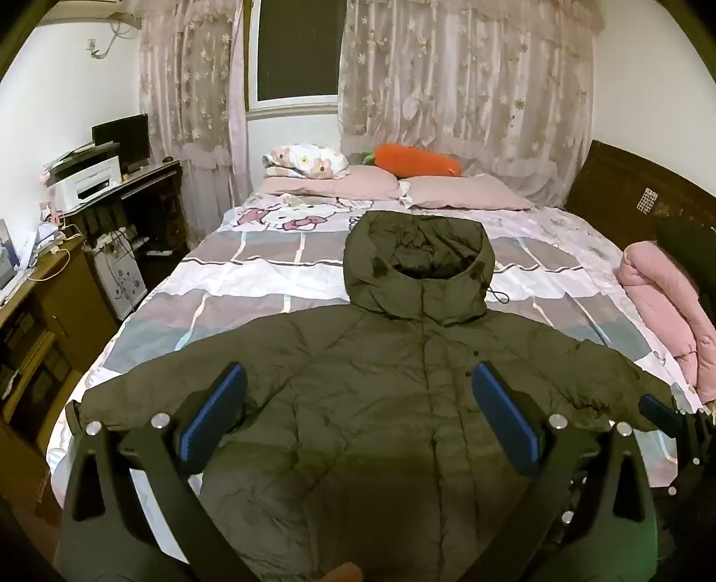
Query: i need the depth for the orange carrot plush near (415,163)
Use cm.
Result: 134cm
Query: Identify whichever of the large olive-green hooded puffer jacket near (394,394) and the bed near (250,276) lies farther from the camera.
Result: the bed
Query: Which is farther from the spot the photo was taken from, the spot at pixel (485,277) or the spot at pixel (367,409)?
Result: the spot at pixel (485,277)
